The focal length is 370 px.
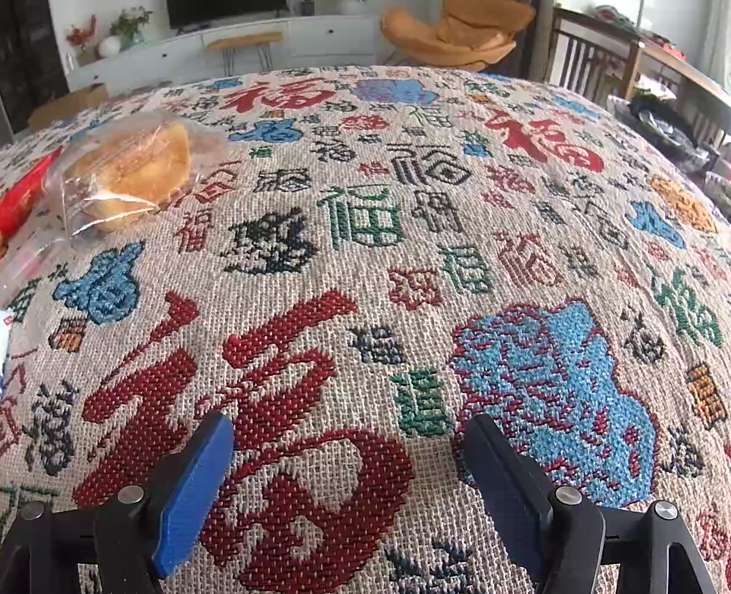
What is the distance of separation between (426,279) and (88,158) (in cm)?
18.6

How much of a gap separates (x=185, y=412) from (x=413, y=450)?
7.8 cm

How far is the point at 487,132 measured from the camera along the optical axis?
0.28m

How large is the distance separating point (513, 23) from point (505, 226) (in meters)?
2.12

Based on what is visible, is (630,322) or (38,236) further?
(38,236)

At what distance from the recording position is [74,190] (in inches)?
5.58

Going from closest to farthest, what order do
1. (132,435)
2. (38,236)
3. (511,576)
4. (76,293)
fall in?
(511,576)
(132,435)
(76,293)
(38,236)

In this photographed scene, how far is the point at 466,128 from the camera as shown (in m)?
0.28

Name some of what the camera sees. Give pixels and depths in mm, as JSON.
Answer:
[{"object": "bagged bread", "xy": [133, 170], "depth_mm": 168}]

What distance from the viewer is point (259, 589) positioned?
77 mm

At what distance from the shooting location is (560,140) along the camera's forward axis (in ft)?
0.96

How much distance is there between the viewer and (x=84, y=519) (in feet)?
0.18

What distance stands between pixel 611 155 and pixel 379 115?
232 mm

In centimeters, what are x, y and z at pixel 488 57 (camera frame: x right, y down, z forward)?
(56.7, -109.1, 137.2)

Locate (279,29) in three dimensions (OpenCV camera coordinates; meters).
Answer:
(-0.531, -1.772, 1.944)

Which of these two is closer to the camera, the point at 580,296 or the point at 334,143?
the point at 580,296

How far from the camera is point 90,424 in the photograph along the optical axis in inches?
4.13

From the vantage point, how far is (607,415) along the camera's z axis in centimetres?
11.6
